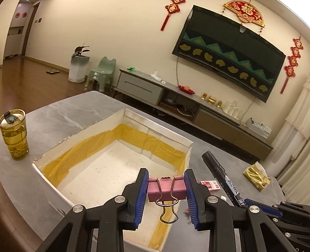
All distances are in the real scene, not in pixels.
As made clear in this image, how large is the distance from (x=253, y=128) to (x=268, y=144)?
0.316 metres

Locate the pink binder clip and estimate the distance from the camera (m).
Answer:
(167, 188), 0.106 m

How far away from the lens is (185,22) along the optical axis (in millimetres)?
1418

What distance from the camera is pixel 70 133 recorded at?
40.4cm

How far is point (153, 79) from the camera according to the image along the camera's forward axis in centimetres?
169.4

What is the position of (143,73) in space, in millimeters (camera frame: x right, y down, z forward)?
(-164, -733, 1878)

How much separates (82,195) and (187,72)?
5.967 ft

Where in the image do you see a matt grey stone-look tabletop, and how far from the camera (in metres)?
[51,118], 0.425 metres

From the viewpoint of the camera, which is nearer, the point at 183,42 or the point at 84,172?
the point at 84,172

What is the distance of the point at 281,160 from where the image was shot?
127.0cm

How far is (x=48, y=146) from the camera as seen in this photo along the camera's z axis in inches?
12.61

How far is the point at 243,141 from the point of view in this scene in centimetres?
146.4

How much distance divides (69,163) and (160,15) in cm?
209.9

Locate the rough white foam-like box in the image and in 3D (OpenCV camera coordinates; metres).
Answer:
[111,164], at (-0.120, 0.102, 0.361)

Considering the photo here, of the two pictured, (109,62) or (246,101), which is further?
(109,62)

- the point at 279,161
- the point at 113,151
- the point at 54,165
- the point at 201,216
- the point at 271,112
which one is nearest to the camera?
the point at 201,216

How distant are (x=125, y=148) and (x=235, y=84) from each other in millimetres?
1740

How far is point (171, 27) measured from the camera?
1.571 meters

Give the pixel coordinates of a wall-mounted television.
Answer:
(229,51)

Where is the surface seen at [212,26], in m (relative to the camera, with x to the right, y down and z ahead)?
(0.679, -1.256, 1.322)

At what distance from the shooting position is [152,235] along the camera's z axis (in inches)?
8.53
